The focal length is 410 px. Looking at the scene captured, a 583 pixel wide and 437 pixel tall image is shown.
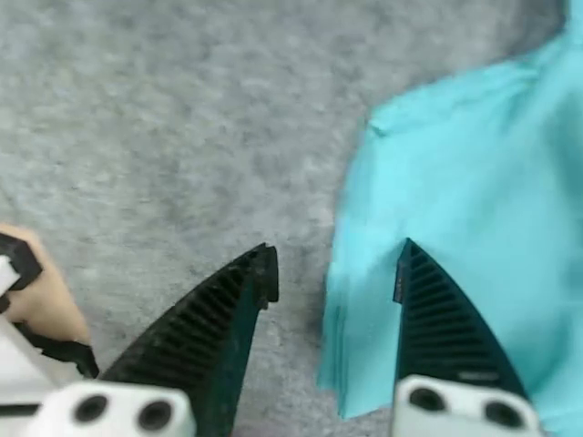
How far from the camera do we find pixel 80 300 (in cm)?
15.3

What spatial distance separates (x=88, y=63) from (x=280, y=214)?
2.55 inches

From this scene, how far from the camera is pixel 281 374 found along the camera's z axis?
16.1 cm

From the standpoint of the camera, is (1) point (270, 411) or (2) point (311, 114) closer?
(2) point (311, 114)

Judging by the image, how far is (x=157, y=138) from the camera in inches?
4.55

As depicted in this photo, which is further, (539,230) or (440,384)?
(539,230)

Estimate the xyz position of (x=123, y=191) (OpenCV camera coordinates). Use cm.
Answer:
(-5.0, -0.6, 12.6)

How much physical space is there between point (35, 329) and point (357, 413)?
131 mm

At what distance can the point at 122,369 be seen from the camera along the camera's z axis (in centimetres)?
8.5

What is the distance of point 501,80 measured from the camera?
0.315ft

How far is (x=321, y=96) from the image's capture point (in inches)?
4.09

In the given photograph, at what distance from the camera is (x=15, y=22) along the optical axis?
0.104 m

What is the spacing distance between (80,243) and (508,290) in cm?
13.8

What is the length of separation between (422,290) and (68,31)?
0.110m

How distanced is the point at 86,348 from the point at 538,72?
17.8 cm

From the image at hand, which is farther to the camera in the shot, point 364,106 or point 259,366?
point 259,366

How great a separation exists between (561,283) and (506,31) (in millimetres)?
75

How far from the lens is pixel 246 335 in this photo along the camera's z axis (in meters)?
0.112

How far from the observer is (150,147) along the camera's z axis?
0.117 meters

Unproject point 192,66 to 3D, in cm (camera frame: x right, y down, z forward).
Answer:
(-2.4, -3.6, 10.4)

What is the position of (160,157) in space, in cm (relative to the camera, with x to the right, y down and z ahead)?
(-3.6, -1.6, 11.9)

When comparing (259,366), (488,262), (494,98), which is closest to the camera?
(494,98)

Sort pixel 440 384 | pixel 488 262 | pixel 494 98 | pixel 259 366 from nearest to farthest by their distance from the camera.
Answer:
pixel 440 384, pixel 494 98, pixel 488 262, pixel 259 366
